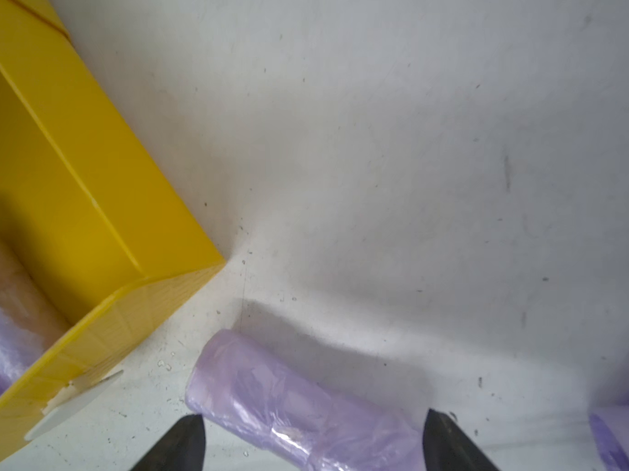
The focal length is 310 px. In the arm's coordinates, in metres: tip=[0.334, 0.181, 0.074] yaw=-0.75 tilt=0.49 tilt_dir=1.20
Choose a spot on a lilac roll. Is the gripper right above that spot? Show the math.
Lilac roll: at (352, 444)
Going straight down, the gripper lands at: (337, 368)
Error right in the image ≈ 0.009 m
Error up in the image ≈ -0.016 m
Image right, in the arm's axes = (cos(yaw), sin(yaw)) = (cos(-0.75), sin(-0.75)) = (0.732, -0.682)
Image up, in the arm's axes = (-sin(yaw), cos(yaw)) = (0.682, 0.732)
Move = error right * image right + error up * image up = 0.009 * (0.732, -0.682) + (-0.016) * (0.682, 0.732) = (-0.004, -0.018) m
Goal = tip + move = (0.334, 0.181) + (-0.004, -0.018) = (0.330, 0.163) m
Length of the move = sqrt((-0.004)^2 + (-0.018)^2) = 0.018 m
Lined up (within 0.02 m)? 0.018 < 0.02, so yes
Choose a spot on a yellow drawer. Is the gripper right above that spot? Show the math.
Yellow drawer: at (14, 150)
Going straight down, the gripper lands at: (337, 368)
Error right in the image ≈ -0.190 m
Error up in the image ≈ 0.107 m
Image right, in the arm's axes = (cos(yaw), sin(yaw)) = (cos(-0.75), sin(-0.75)) = (0.732, -0.682)
Image up, in the arm's axes = (-sin(yaw), cos(yaw)) = (0.682, 0.732)
Move = error right * image right + error up * image up = -0.190 * (0.732, -0.682) + 0.107 * (0.682, 0.732) = (-0.066, 0.208) m
Goal = tip + move = (0.334, 0.181) + (-0.066, 0.208) = (0.268, 0.389) m
Length of the move = sqrt((-0.066)^2 + 0.208^2) = 0.218 m
Lined up (within 0.02 m)? 0.218 >= 0.02, so no
